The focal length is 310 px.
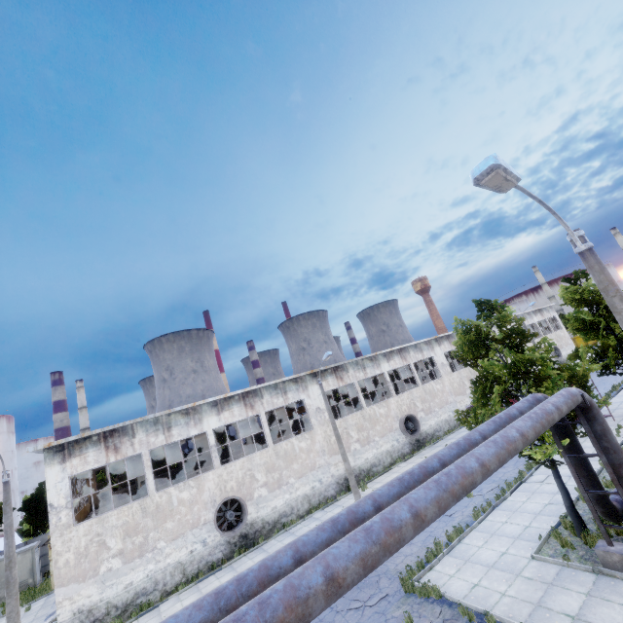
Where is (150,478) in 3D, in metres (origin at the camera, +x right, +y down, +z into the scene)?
(-10.09, 10.46, 19.52)

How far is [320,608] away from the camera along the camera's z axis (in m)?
4.21

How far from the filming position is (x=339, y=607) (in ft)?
39.1

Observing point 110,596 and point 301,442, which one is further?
point 301,442

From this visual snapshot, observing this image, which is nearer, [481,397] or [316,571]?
[316,571]

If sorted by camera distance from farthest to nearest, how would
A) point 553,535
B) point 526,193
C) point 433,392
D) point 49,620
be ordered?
1. point 433,392
2. point 49,620
3. point 553,535
4. point 526,193

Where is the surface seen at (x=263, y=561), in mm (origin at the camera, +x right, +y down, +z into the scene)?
(-801, 4149, 5176)

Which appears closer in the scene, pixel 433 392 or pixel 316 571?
pixel 316 571

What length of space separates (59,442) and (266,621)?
2002cm

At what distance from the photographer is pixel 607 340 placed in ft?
71.5

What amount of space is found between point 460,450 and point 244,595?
19.2ft

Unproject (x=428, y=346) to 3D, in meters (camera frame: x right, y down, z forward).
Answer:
(13.85, 4.08, 36.78)

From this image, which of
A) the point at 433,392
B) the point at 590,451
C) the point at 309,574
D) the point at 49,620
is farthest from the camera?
the point at 433,392

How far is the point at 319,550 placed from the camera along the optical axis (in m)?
5.42

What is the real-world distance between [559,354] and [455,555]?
51066 mm

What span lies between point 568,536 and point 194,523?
63.7 ft

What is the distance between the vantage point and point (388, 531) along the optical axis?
16.7 feet

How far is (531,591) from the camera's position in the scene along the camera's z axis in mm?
9742

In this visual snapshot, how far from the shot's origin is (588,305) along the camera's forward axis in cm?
2091

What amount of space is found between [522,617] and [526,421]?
6.01m

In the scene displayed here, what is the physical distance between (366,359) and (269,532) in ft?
55.0

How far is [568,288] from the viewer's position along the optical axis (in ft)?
72.0

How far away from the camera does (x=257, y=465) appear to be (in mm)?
22750
